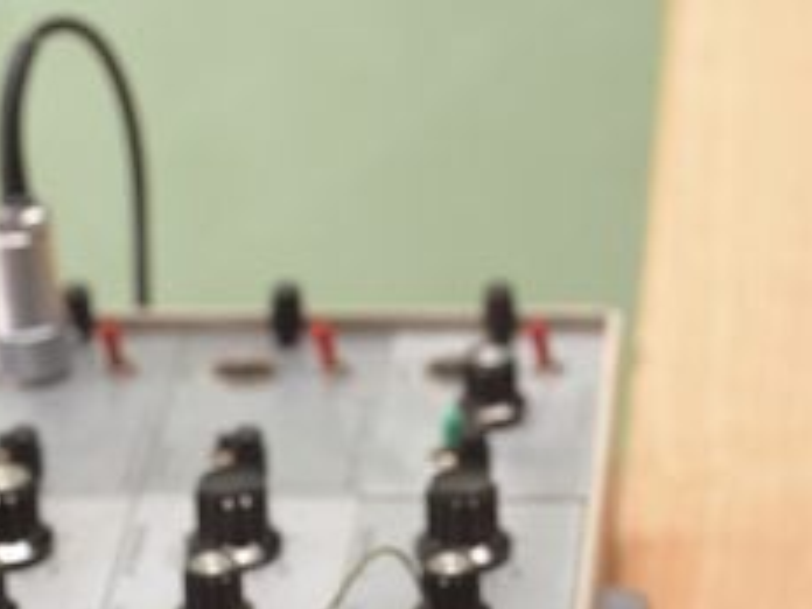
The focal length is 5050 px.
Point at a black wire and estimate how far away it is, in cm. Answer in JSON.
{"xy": [127, 124], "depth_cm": 156.2}
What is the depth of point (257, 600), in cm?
131.9
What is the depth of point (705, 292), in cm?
160.8
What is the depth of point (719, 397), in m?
1.549
